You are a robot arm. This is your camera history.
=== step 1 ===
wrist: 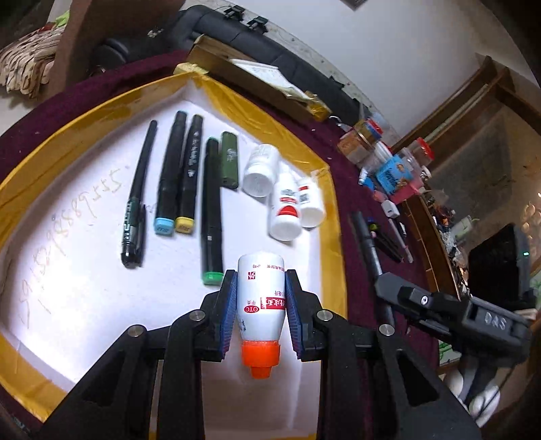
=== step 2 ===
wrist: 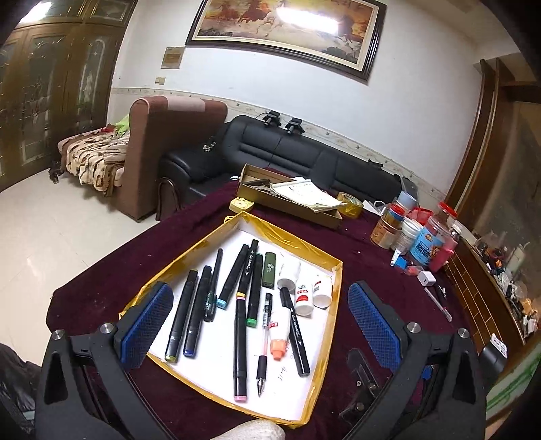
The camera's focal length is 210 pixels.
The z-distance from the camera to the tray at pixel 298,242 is 40.4 cm.
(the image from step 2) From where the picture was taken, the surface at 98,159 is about 128.6 cm away.
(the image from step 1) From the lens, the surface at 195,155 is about 16.7 cm away.
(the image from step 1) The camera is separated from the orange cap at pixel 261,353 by 9.2 cm.
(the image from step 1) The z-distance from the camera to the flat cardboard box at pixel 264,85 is 33.8 cm.
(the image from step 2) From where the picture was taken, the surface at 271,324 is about 25.1 cm away.
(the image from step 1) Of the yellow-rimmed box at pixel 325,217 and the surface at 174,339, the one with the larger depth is the yellow-rimmed box at pixel 325,217.
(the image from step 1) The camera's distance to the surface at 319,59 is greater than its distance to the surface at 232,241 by 109.2 cm.
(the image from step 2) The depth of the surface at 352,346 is 26.8 cm.
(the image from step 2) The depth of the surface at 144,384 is 14.4 cm.
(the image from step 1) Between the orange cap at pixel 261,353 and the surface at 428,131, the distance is 208.5 cm.
